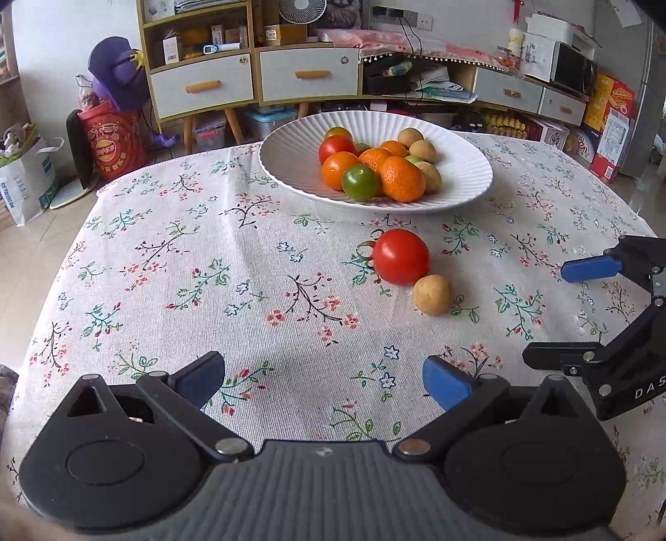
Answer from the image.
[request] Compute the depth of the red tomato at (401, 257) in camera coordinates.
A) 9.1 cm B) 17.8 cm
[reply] B
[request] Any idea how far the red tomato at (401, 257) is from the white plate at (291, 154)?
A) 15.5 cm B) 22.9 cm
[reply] A
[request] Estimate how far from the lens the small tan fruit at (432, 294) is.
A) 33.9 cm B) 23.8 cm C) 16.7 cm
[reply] C
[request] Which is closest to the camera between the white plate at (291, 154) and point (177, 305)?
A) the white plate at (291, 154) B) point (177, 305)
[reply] B
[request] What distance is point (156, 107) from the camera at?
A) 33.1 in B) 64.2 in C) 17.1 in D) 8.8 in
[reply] A
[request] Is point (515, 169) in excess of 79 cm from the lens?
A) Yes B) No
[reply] B
